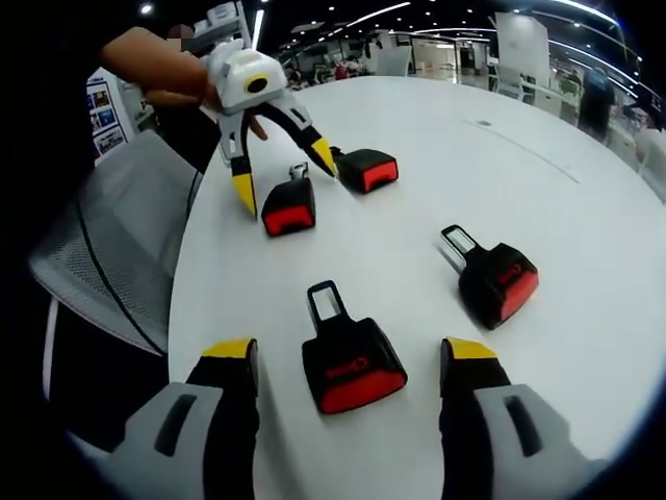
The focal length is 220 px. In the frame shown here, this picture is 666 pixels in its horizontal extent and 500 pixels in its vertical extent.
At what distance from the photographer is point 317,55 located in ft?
13.906

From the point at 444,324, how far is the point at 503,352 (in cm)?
4.8

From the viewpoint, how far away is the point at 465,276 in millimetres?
131

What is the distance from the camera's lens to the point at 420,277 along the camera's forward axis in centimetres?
15.8

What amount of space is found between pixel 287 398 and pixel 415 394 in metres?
0.080

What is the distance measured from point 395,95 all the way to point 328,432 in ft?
2.953

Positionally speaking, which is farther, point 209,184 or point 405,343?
point 209,184

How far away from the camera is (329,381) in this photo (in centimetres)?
9.6

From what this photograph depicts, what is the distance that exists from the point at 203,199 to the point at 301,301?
33.0 cm

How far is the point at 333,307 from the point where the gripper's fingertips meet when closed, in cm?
3.5

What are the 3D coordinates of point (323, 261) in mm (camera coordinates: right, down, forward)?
(-15, 15, 189)

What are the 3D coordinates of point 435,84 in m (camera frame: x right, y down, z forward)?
(0.483, -0.814, 0.825)

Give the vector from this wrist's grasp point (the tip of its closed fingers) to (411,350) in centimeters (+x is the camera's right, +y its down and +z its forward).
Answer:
(4.1, 0.5, -0.3)

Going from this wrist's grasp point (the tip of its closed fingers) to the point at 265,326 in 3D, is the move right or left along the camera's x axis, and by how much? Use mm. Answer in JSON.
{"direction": "left", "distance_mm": 62}

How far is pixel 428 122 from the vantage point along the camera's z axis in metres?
0.390

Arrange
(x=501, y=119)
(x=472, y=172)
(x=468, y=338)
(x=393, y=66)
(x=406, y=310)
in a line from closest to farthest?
1. (x=468, y=338)
2. (x=406, y=310)
3. (x=472, y=172)
4. (x=501, y=119)
5. (x=393, y=66)

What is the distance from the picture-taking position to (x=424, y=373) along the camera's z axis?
11.0cm

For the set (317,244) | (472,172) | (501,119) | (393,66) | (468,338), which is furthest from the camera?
(393,66)

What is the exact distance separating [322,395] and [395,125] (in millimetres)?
463

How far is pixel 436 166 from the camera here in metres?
0.260

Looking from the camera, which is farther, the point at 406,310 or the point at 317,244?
the point at 317,244

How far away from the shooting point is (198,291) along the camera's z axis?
0.643 ft

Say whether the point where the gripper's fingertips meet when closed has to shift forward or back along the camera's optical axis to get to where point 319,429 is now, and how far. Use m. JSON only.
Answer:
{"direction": "back", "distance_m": 0.028}

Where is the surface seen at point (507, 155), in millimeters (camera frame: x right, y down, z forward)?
(266, -142, 255)

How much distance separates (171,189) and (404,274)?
49.2 centimetres

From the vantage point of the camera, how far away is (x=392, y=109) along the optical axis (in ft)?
1.634

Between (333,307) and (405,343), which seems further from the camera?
(333,307)
